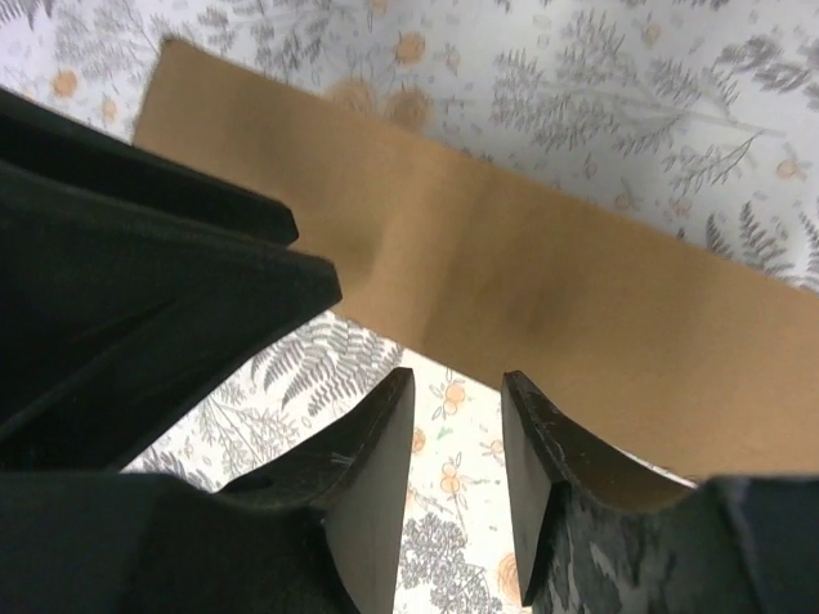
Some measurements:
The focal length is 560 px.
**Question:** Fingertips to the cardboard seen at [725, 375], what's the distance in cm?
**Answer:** About 7.2cm

